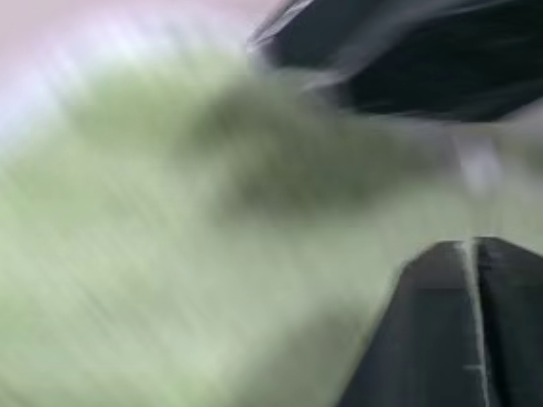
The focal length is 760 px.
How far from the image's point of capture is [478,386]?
62mm

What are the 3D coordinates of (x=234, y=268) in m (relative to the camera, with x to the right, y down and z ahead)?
(-0.006, 0.011, 0.132)

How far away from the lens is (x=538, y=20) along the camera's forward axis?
11.4cm

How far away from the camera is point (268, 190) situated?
0.146 metres

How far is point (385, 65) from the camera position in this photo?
0.115m

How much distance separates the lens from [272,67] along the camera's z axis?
127mm

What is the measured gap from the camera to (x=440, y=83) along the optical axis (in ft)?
0.385

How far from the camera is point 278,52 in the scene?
0.127 metres

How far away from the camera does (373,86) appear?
0.382 ft

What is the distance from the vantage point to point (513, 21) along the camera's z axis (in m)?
0.114

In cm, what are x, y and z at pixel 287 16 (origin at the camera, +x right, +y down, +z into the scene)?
(0.3, -3.2, 13.1)
